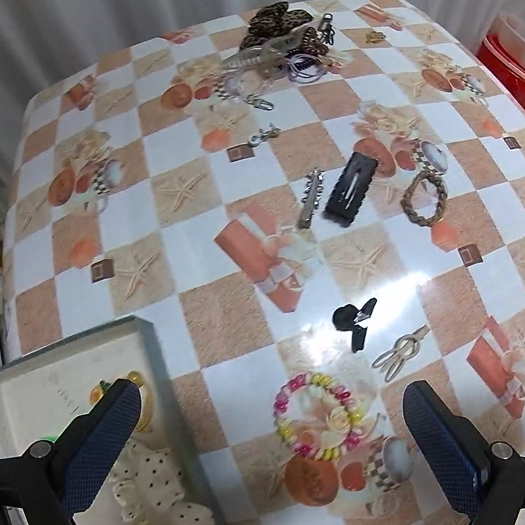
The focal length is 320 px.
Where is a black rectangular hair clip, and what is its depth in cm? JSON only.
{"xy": [352, 188], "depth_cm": 27.6}
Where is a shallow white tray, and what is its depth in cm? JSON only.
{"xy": [11, 392], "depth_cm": 23.6}
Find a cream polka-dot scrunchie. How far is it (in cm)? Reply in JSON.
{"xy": [158, 506], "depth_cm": 17.1}
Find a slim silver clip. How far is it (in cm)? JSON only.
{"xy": [311, 198], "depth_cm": 28.1}
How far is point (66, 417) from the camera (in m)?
0.230
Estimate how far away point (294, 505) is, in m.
0.215
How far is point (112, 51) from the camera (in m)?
0.499
